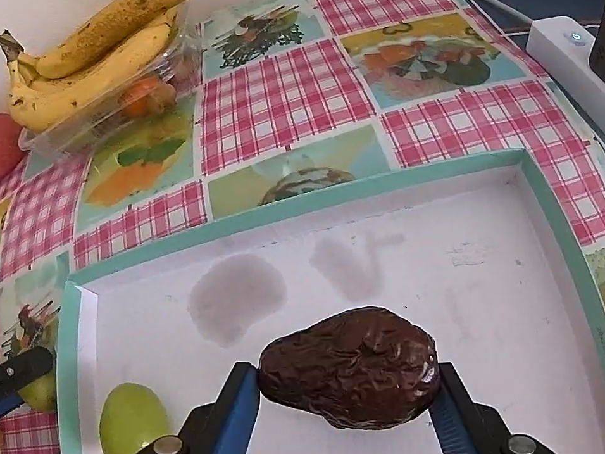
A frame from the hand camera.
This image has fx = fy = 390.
With y measured upward from the image's bottom edge, is the y of the white power strip greater than the y of the dark wrinkled avocado?
Yes.
If a second camera were placed far out along the first camera's view direction, facing back at it, which object would it see as more distant, the dark wrinkled avocado or the white power strip?
The dark wrinkled avocado.
If the camera were focused on the dark wrinkled avocado, would switching to the white power strip mean focusing farther away?
Yes.
In a mirror-image copy of this photo, is the white power strip to the left or right of the dark wrinkled avocado?
Left.
Suppose a half-photo thumbnail must include the white power strip. Which half, left or right, should it show?
Right.
